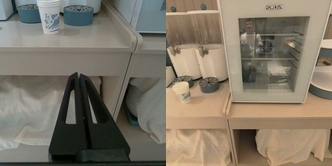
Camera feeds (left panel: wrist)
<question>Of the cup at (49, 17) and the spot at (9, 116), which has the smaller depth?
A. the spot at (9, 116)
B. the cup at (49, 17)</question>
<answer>B.</answer>
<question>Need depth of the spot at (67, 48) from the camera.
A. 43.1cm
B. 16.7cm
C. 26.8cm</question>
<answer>A.</answer>
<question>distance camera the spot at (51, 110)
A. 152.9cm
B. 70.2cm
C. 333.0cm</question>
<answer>B.</answer>
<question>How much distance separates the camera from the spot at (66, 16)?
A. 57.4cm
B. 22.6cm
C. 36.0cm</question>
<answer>A.</answer>
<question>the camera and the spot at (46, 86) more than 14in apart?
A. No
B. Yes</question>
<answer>B.</answer>
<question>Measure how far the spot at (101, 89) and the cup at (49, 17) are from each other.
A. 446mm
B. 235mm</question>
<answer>A.</answer>
